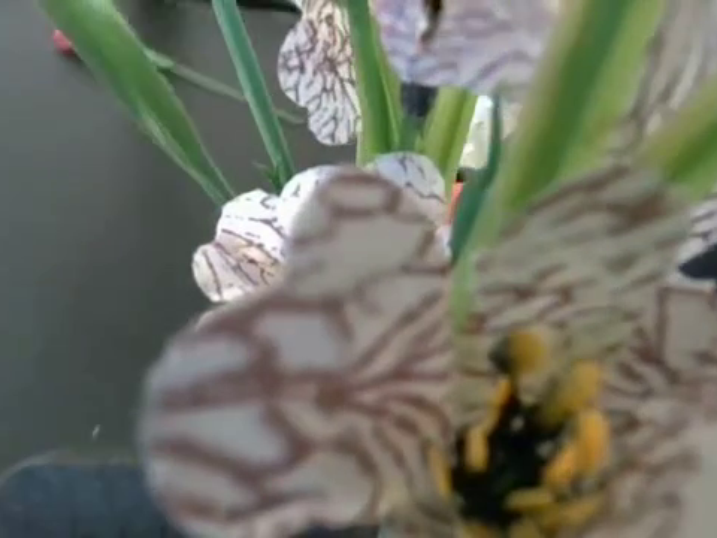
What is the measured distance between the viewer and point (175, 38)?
65.7 cm

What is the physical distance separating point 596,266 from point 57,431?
1.318ft

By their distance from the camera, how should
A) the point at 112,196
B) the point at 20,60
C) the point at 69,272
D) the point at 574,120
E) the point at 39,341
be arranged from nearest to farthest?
the point at 574,120, the point at 39,341, the point at 69,272, the point at 112,196, the point at 20,60

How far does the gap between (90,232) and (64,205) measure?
0.041 m

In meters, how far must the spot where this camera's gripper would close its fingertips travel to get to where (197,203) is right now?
0.446

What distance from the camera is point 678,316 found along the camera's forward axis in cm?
6.7

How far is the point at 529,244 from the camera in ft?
0.218

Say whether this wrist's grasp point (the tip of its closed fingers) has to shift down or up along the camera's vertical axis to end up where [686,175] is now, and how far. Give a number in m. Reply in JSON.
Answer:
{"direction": "up", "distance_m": 0.033}

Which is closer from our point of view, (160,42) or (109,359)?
(109,359)

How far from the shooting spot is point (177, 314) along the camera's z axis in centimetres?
43.3

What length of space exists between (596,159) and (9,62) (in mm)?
679

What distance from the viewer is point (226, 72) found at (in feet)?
2.125

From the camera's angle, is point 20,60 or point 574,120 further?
point 20,60

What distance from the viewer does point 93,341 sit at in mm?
395

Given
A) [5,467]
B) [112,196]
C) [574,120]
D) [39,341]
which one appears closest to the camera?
[574,120]

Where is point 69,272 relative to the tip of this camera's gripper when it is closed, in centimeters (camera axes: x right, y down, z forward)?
(-26.5, -1.7, 31.3)

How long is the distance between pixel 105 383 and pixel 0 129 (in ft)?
1.006

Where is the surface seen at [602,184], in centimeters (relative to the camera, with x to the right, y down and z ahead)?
(3.2, -1.1, 6.5)

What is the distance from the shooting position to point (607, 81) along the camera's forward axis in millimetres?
63

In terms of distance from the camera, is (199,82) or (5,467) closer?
(5,467)

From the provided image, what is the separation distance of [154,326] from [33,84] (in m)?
0.339

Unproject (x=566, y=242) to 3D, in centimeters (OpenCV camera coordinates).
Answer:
(2.8, -0.4, 6.6)

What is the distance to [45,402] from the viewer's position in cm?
35.9

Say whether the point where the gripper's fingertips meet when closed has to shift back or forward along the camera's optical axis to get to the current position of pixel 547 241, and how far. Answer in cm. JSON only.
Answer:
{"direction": "back", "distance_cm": 4.4}

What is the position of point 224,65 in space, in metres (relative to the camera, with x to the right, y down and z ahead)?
(-0.183, -0.279, 0.657)

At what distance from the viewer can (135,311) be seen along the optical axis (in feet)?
1.381

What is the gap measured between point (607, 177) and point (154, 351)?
0.408 metres
